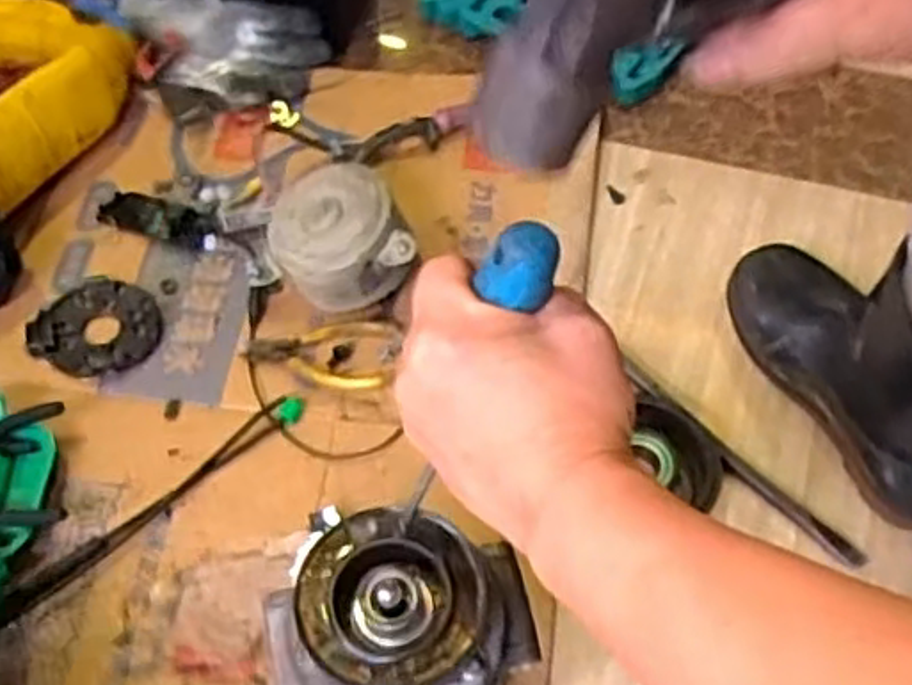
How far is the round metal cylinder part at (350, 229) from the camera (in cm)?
81.4
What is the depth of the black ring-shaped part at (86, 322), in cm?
81.5
